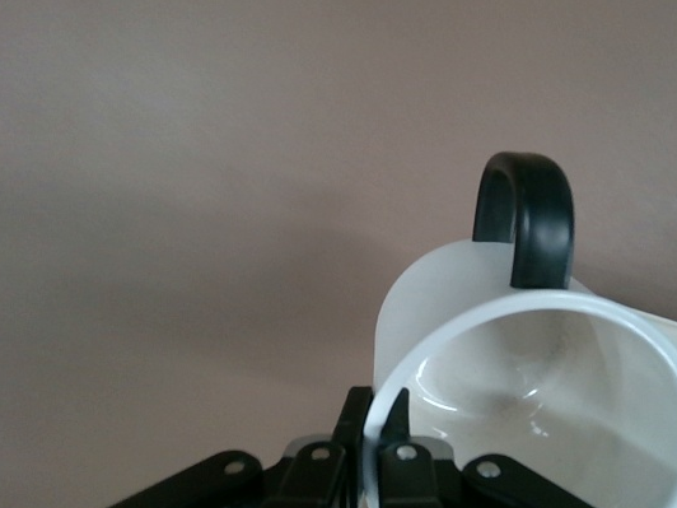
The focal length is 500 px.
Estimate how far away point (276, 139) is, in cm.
35.3
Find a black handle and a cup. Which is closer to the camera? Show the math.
Black handle: at (523, 197), depth ≈ 13.4 cm
Cup: at (528, 368), depth ≈ 20.6 cm
Compare the depths: 13.4 < 20.6
Answer: black handle
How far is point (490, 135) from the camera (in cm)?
35.9
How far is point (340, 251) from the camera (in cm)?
36.1
